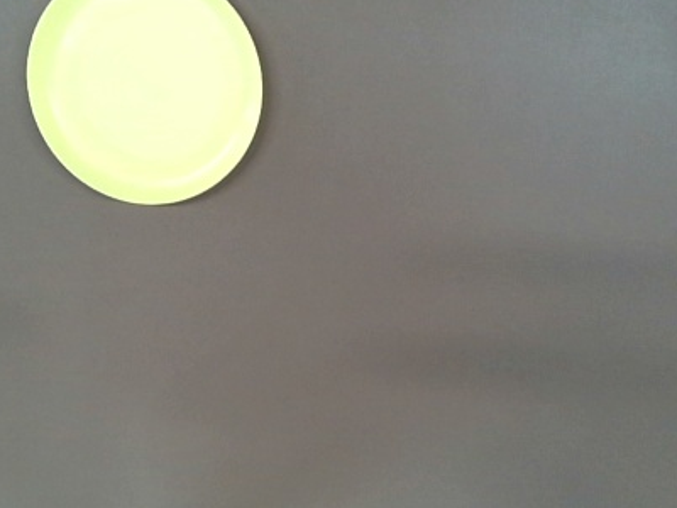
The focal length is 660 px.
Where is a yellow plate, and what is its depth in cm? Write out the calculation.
Position in the image: (144, 85)
Endpoints: (27, 82), (261, 82)
Apparent size = 261 - 27 = 234 px
Actual size ≈ 18.5 cm
Depth = focal length × actual size / apparent size = 660 × 18.5 / 234 = 52.2 cm
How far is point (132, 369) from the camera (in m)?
0.619
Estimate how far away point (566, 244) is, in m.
0.586
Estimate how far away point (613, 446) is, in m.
0.660
